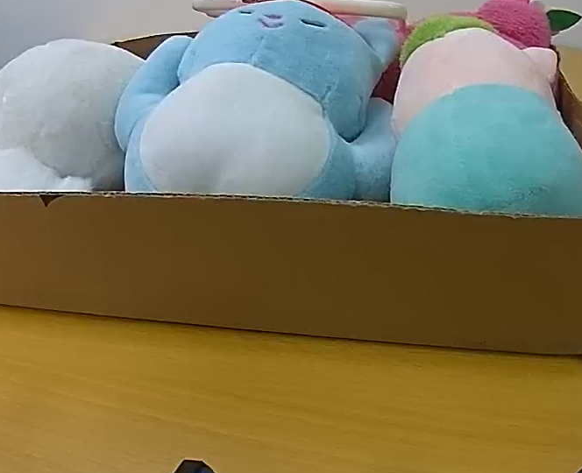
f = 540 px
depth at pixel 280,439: 21.1 cm
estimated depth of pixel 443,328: 23.5 cm
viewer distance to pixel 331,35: 29.0 cm
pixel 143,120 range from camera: 28.7 cm
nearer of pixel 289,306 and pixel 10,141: pixel 289,306
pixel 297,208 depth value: 21.3 cm
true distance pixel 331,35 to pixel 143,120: 11.3 cm
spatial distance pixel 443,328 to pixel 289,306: 7.2 cm
